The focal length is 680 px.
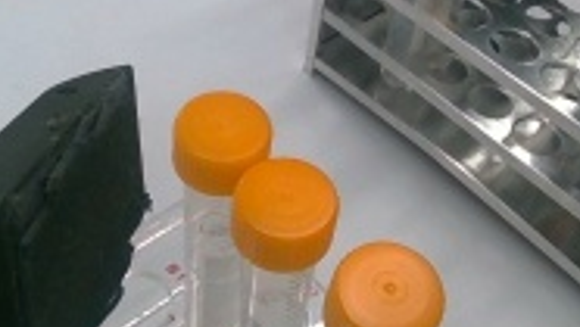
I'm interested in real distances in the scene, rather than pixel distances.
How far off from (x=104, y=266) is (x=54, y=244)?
0.015 m

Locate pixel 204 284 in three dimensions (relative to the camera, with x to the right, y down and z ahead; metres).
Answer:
(-0.021, 0.029, 0.170)

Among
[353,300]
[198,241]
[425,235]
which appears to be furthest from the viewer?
[425,235]

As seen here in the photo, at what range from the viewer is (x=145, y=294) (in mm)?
175

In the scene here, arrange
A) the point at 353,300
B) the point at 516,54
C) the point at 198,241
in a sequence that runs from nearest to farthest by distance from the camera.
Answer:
1. the point at 353,300
2. the point at 198,241
3. the point at 516,54

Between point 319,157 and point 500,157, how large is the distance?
0.079m

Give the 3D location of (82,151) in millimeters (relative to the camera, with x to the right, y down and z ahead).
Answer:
(-24, -2, 82)

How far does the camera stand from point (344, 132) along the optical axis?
30.6 cm

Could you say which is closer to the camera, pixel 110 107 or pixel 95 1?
pixel 110 107

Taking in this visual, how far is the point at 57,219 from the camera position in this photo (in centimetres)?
7.8

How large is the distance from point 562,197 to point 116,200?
0.190m

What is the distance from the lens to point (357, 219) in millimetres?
279

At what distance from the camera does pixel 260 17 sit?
1.149 feet

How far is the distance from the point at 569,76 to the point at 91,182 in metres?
0.197

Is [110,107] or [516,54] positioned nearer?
[110,107]

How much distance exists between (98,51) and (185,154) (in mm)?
203

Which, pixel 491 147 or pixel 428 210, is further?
pixel 428 210

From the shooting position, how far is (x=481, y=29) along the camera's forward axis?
247 millimetres

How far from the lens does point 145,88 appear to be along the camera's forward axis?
0.312 metres

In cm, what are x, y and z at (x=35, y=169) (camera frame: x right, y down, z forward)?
(-2.7, 0.1, 7.5)

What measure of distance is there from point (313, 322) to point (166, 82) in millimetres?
171

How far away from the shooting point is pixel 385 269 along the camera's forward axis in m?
0.125

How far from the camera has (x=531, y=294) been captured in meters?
0.264
